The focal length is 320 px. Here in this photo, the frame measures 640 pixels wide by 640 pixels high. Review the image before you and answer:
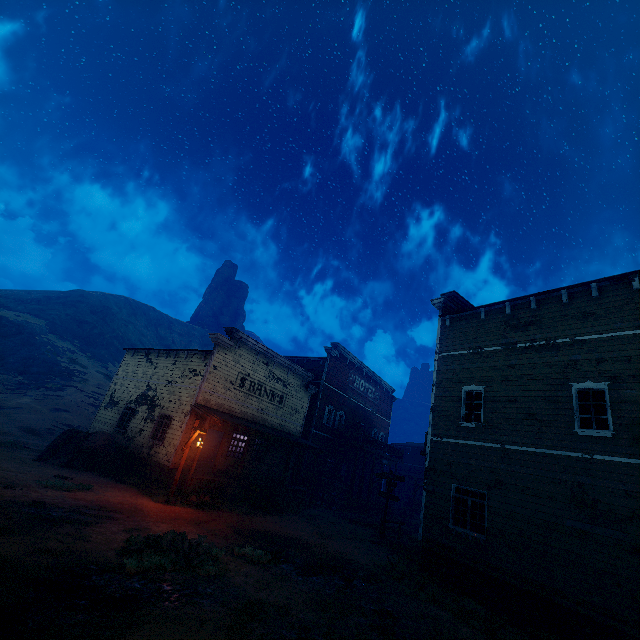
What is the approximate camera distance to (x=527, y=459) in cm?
1121

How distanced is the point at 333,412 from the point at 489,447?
17.3m

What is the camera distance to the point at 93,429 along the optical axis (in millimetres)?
21266

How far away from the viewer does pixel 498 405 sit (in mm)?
12727

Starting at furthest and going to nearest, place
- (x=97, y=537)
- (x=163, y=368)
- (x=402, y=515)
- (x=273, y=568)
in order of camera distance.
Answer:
(x=402, y=515)
(x=163, y=368)
(x=273, y=568)
(x=97, y=537)

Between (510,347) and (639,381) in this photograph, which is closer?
(639,381)

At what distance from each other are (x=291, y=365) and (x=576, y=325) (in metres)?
16.6

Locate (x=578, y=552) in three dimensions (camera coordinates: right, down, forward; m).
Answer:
(7.51, 6.75, 9.30)

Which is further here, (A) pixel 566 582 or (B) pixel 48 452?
(B) pixel 48 452

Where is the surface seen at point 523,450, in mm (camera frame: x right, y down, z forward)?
(7264, 4658, 11422)

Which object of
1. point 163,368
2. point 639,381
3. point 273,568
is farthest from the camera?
point 163,368

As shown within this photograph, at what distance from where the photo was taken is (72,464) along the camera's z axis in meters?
15.3

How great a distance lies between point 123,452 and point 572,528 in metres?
21.1

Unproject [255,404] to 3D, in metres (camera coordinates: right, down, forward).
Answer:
(-4.18, 5.47, 20.72)

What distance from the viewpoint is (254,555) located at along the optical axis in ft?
31.2

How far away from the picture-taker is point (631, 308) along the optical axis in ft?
35.1

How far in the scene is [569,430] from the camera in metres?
10.6

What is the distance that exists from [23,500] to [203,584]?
671cm

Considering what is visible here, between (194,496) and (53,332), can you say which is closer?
(194,496)

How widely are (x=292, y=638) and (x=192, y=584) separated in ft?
7.80

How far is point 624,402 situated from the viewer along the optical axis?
9.86 meters

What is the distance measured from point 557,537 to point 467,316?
895 centimetres

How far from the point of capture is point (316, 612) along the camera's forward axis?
7066 mm
